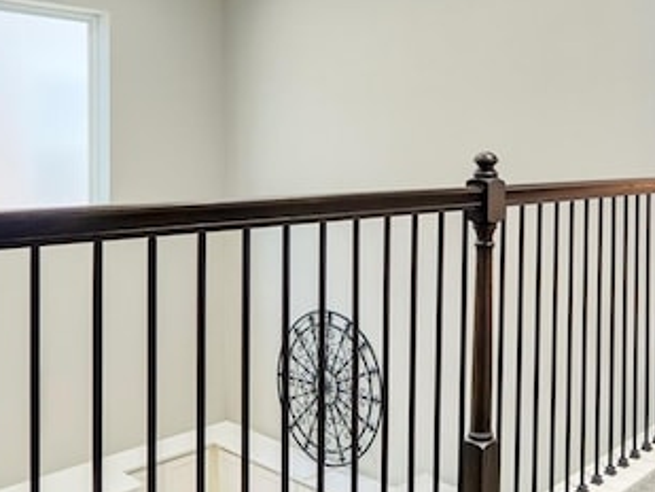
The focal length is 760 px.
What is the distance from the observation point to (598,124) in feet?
11.4

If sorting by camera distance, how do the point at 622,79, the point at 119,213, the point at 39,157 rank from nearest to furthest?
the point at 119,213 → the point at 622,79 → the point at 39,157

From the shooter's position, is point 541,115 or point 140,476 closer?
point 541,115

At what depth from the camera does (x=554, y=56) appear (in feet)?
11.9

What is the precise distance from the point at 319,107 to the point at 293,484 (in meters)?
2.48

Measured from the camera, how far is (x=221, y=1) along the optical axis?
573 cm

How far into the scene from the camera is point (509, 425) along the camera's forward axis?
3.98 metres

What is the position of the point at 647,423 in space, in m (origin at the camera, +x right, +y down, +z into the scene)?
(1.16, 0.64, 2.70)

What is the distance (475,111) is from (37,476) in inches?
126

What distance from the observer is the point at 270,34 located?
5354mm

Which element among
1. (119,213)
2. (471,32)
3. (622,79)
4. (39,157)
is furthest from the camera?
(39,157)

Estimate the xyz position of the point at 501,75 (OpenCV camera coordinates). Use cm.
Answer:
(93, -91, 389)

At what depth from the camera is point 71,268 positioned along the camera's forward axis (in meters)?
5.06

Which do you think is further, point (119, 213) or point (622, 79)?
point (622, 79)

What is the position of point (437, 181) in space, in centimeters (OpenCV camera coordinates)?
(65, -38, 434)

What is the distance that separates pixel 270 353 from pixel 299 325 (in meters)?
0.52

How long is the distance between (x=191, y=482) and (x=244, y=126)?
262 centimetres

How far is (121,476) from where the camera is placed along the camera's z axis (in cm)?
542

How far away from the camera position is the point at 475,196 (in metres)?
1.88

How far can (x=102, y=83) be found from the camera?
524 cm

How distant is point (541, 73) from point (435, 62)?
0.73 m

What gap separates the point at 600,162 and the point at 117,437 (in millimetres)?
3786
